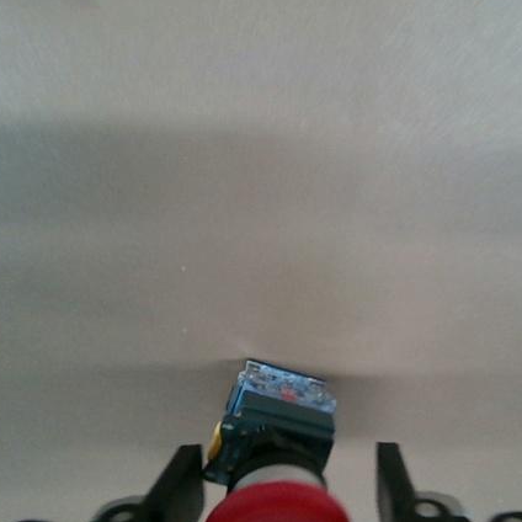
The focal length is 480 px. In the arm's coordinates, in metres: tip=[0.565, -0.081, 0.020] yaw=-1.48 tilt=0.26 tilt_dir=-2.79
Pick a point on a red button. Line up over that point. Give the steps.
Red button: at (277, 473)
Spot straight below the gripper: (289, 416)
Error right in the picture ≈ -0.003 m
Error up in the picture ≈ 0.025 m, ignoring height (the point only appears below the landing spot because of the viewpoint)
Picture right, in the arm's axes = (cos(yaw), sin(yaw)) = (cos(-1.48), sin(-1.48)) = (0.091, -0.996)
Picture up, in the arm's axes = (-sin(yaw), cos(yaw)) = (0.996, 0.091)
Move = error right * picture right + error up * picture up = -0.003 * (0.091, -0.996) + 0.025 * (0.996, 0.091) = (0.025, 0.005) m
Target = tip + move = (0.565, -0.081) + (0.025, 0.005) = (0.590, -0.076) m
Length of the move = sqrt(0.025^2 + 0.005^2) = 0.025 m
Lined up before the move (within 0.02 m)? 0.025 >= 0.02, so no
